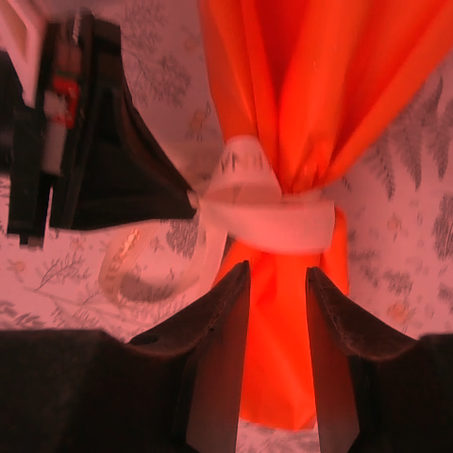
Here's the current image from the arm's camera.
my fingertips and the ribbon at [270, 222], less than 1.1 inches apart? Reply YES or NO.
NO
